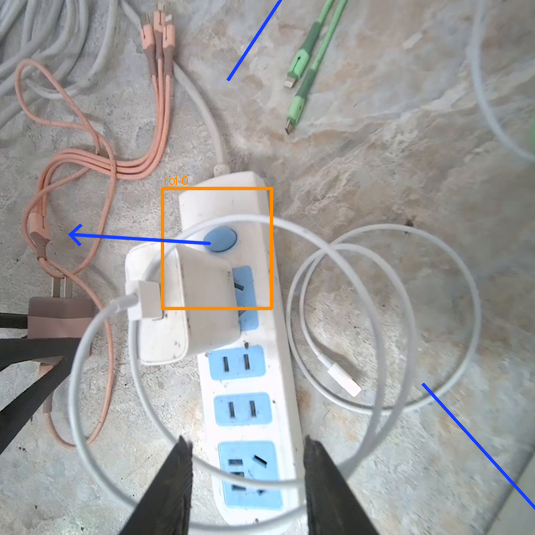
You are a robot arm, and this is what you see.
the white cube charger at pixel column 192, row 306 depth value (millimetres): 121
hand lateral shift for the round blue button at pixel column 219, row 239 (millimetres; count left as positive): +14
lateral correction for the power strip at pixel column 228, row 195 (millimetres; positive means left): +9
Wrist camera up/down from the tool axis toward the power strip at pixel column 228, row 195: up
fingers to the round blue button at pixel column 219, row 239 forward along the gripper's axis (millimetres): 107
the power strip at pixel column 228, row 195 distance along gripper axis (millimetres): 118
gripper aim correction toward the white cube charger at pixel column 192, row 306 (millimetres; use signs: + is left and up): (+21, +27)
